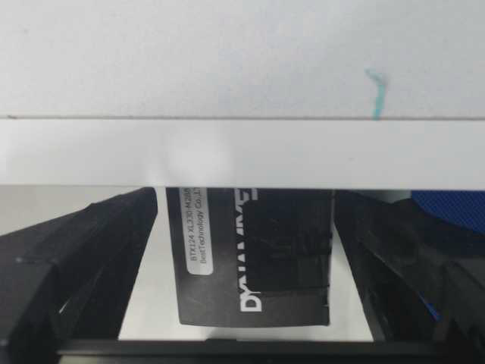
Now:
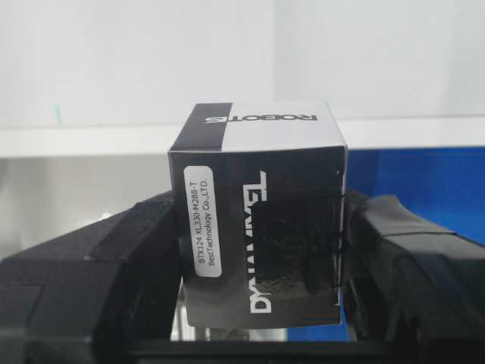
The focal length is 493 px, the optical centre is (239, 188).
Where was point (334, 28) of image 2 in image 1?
out of view
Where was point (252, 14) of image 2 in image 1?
out of view
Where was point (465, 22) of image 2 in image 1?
out of view
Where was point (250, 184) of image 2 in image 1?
moved
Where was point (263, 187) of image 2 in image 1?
moved
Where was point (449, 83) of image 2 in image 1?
out of view
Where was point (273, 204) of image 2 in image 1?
moved
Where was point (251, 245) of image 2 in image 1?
moved
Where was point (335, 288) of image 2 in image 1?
moved
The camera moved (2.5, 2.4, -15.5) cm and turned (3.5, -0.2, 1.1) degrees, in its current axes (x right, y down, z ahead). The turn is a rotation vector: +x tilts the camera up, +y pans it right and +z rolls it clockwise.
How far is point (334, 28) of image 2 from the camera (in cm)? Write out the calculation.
Match in image 1: out of view, so can't triangulate
Depth ≈ 23.5 cm
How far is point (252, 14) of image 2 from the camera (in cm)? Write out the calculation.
Match in image 1: out of view, so can't triangulate
Depth ≈ 23.5 cm
